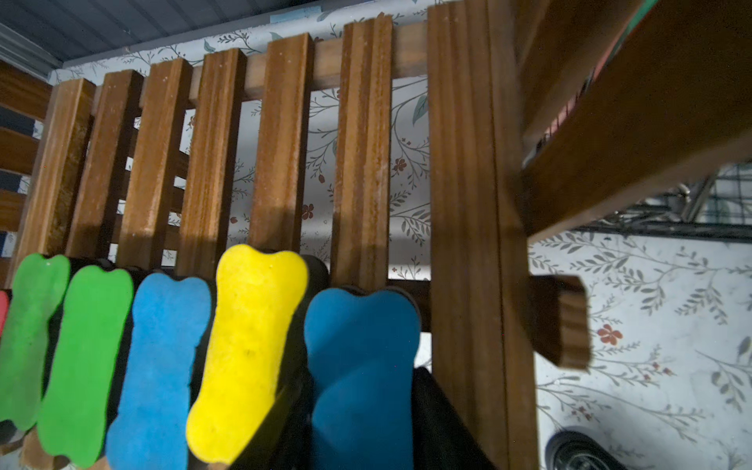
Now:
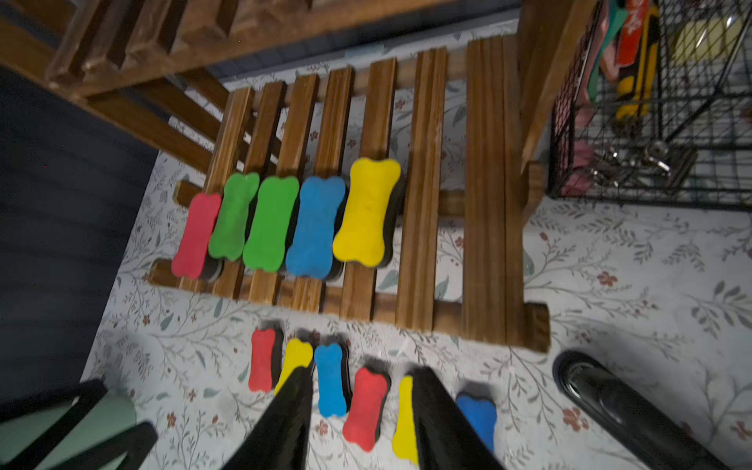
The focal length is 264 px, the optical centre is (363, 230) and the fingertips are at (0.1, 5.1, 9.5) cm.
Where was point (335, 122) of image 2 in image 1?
[212, 150]
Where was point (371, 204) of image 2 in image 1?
[254, 345]
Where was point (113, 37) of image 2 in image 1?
out of view
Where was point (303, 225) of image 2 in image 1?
[137, 376]
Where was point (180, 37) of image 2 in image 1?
out of view
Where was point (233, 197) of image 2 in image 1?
[26, 302]
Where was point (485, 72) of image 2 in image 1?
[459, 65]
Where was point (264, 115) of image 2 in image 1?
[103, 132]
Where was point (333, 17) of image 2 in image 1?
out of view
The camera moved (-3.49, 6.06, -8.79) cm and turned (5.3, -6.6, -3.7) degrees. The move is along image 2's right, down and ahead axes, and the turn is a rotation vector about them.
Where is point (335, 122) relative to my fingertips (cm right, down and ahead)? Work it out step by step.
Match in image 1: (212, 150)
Lens distortion: small
Corrected for the turn = (212, 150) rotated by (-5.3, 6.6, 3.7) degrees = (257, 172)
Shift in x = 257 - 335 = -78 px
Pixels from centre = 257 - 363 = -106 px
Depth = (focal length * move right - pixels from centre * move ahead) / shift = (264 * (-3.49) - (-106) * (-8.79)) / (-78) = (-921.36 - 931.74) / (-78) = -1853.1 / (-78) = 23.8 cm
Right of the camera ~ -2.6 cm
Down from the camera ~ -9.0 cm
Offset = (right, down, depth) - fingertips = (-2.6, -9.0, 23.8) - (0.1, 5.1, 9.5) = (-2.7, -14.1, 14.3) cm
Between the fingers? no
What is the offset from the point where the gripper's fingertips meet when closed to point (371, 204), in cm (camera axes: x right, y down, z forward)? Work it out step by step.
Match in image 1: (254, 345)
Lens distortion: small
Corrected for the turn = (254, 345) rotated by (-5.3, 6.6, 3.7) degrees = (276, 363)
Shift in y = 363 - 204 = 159 px
Pixels from centre = 363 - 230 = 133 px
Depth = (focal length * move down - pixels from centre * move ahead) / shift = (264 * 6.06 - 133 * (-8.79)) / 159 = (1599.84 - (-1169.07)) / 159 = 2768.91 / 159 = 17.4 cm
Right of the camera = (x - centre x) * depth / focal length = (371 - 363) * 17.4 / 264 = 0.5 cm
Down from the camera = (y - centre y) * depth / focal length = (204 - 230) * 17.4 / 264 = -1.7 cm
Offset = (right, down, depth) - fingertips = (0.5, -1.7, 17.4) - (0.1, 5.1, 9.5) = (0.4, -6.8, 7.9) cm
Between the fingers? no
